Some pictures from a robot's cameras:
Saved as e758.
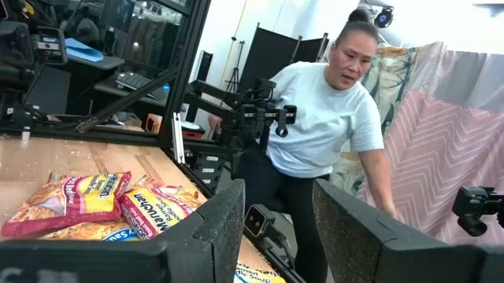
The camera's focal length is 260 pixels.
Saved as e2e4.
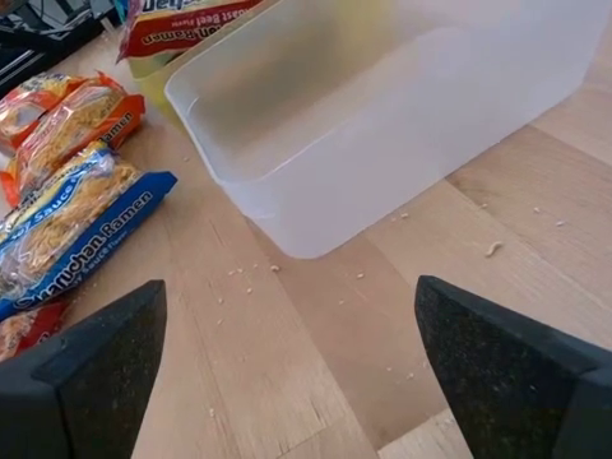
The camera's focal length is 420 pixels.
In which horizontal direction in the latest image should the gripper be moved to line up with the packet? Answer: left
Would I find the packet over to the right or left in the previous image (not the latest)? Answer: left
